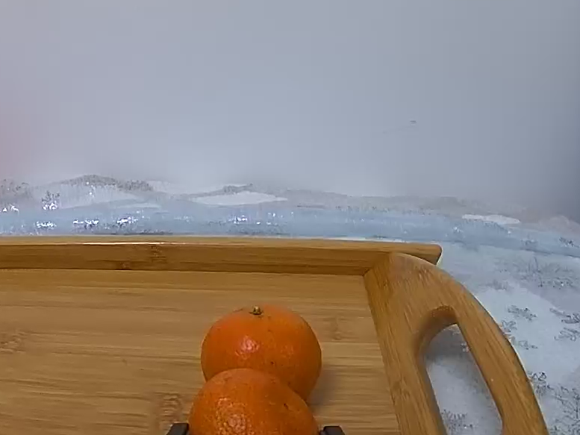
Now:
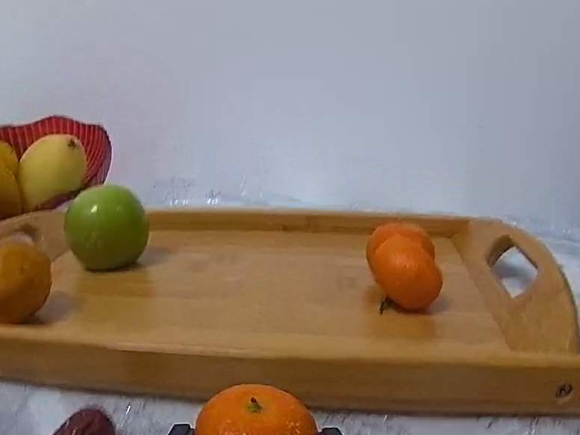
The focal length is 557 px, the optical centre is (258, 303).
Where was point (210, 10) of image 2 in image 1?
out of view
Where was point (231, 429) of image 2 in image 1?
moved
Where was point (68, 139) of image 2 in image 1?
out of view
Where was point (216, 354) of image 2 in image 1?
out of view
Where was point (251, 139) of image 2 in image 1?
[125, 106]
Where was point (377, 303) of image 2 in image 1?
out of view
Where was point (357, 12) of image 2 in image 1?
out of view
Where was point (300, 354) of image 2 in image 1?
out of view
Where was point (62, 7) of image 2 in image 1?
out of view
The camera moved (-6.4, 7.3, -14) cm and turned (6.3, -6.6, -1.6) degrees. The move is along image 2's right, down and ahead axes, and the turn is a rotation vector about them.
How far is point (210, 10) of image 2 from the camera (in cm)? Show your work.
In image 1: out of view, so can't triangulate
Depth ≈ 70.6 cm
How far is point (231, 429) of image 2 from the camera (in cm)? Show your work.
In image 1: it moved, so can't triangulate
Depth ≈ 13.1 cm
